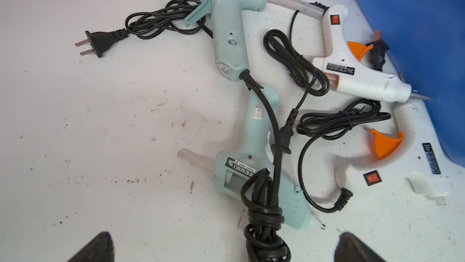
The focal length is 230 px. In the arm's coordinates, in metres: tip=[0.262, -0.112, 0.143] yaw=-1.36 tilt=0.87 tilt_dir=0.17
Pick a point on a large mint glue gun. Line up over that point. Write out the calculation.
Large mint glue gun: at (234, 166)
Spot straight below the gripper: (216, 230)
Error right in the picture ≈ 0.016 m
Error up in the picture ≈ 0.052 m
Picture right, in the arm's axes = (cos(yaw), sin(yaw)) = (cos(-1.36), sin(-1.36)) = (0.209, -0.978)
Picture up, in the arm's axes = (-sin(yaw), cos(yaw)) = (0.978, 0.209)
Move = error right × picture right + error up × picture up = 0.016 × (0.209, -0.978) + 0.052 × (0.978, 0.209) = (0.054, -0.005) m
Target = tip + move = (0.262, -0.112) + (0.054, -0.005) = (0.316, -0.117) m
Length of the move = √(0.054² + (-0.005)²) = 0.054 m
Lined up before moving (within 0.02 m)? 0.054 ≥ 0.02, so no
